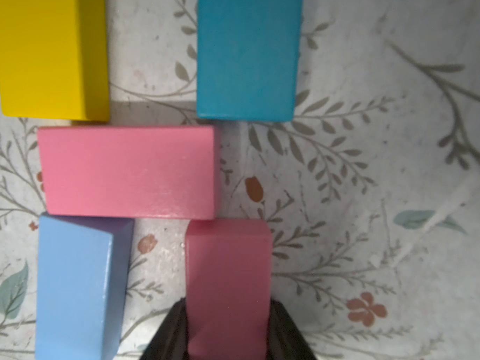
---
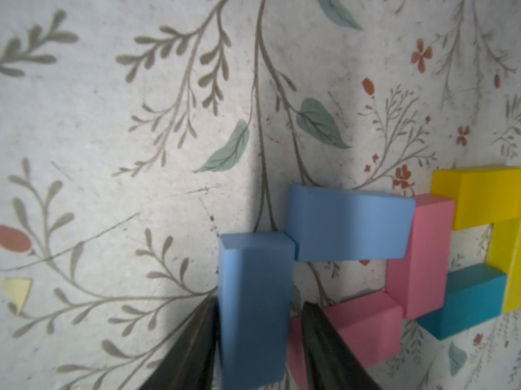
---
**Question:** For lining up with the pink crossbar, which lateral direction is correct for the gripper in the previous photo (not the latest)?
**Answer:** Left.

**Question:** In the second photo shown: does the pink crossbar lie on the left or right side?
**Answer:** Right.

